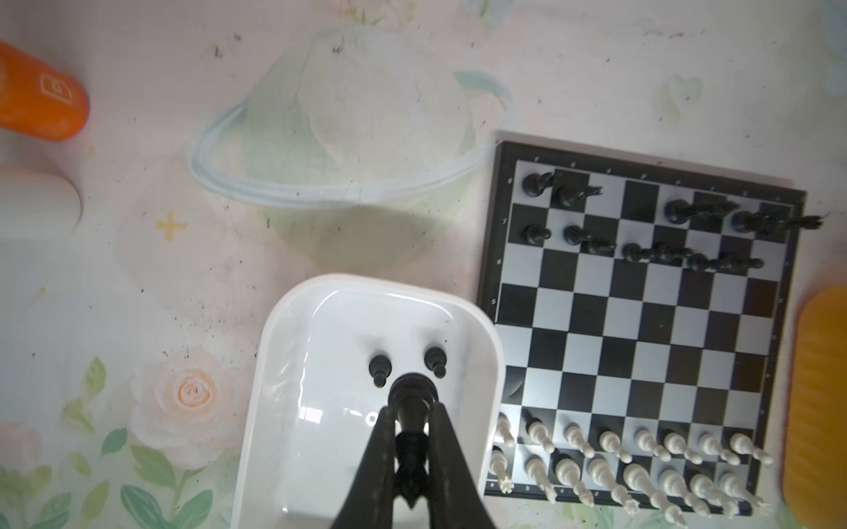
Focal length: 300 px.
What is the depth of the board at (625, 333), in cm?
24.7
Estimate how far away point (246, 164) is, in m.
0.251
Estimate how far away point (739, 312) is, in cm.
26.6
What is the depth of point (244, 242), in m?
0.253
